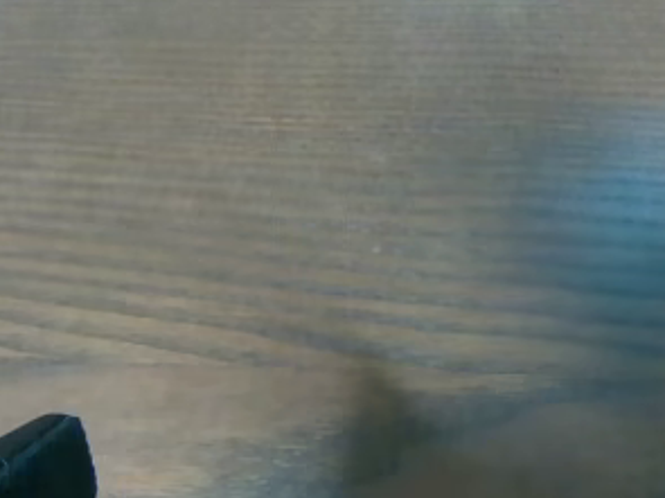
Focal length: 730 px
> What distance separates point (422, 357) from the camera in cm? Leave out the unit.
19.2
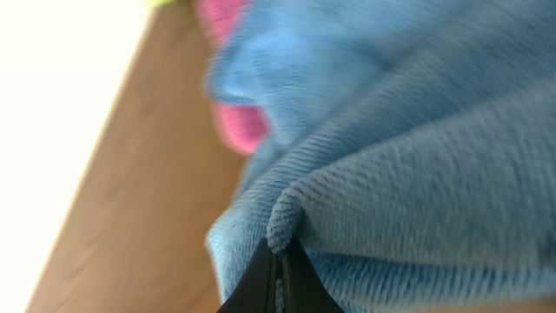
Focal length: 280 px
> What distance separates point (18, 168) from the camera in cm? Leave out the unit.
41.2
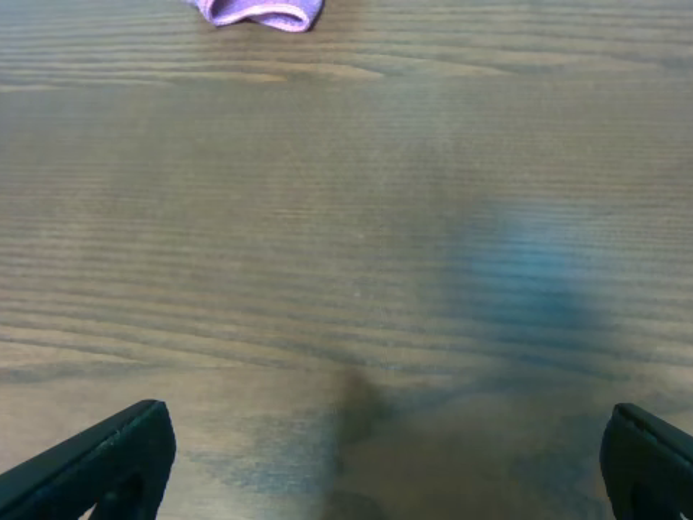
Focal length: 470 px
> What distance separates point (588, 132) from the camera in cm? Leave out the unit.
23.5
